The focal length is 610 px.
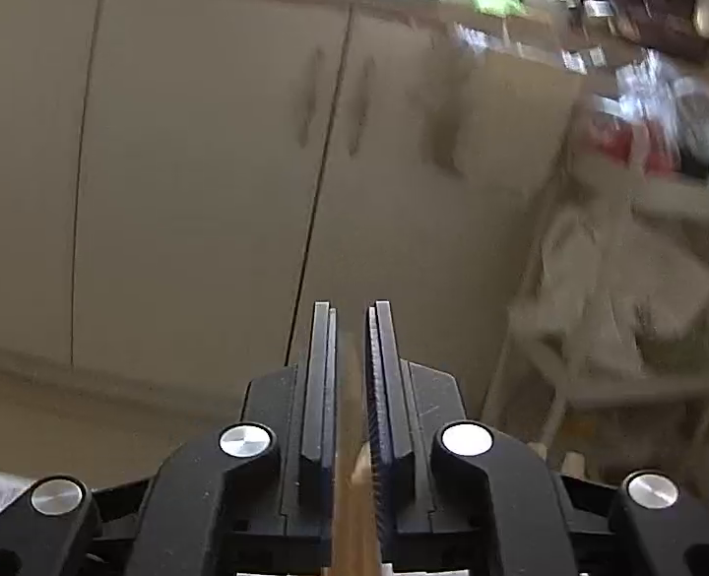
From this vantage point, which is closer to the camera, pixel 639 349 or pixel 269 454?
pixel 269 454

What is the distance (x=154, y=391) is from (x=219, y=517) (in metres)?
1.034

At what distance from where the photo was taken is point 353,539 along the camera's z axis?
0.115m

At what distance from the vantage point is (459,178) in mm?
899

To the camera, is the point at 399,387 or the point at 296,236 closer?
the point at 399,387

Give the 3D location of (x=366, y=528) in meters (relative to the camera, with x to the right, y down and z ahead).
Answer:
(0.003, 0.049, 0.115)

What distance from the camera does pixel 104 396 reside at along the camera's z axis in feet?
3.385

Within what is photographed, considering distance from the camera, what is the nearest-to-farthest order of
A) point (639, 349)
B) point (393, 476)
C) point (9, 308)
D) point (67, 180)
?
point (393, 476) < point (639, 349) < point (67, 180) < point (9, 308)

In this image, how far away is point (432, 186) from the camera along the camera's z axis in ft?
2.967

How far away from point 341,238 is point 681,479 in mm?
741

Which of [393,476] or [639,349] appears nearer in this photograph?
[393,476]

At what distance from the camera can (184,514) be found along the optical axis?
6.8 cm

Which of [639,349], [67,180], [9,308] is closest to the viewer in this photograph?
[639,349]

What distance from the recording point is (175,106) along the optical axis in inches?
32.74

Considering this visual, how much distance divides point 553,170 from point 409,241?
247 millimetres

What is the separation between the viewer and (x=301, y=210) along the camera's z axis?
0.912 m

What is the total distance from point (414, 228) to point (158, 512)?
0.879 meters

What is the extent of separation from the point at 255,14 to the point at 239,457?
0.826 metres

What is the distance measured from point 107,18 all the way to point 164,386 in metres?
0.622

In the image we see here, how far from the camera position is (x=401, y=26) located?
808 mm

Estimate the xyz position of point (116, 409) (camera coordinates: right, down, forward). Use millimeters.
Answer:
(-425, 234, 1035)

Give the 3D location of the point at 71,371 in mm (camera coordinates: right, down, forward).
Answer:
(-503, 168, 1007)

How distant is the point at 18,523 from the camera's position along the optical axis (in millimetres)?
63
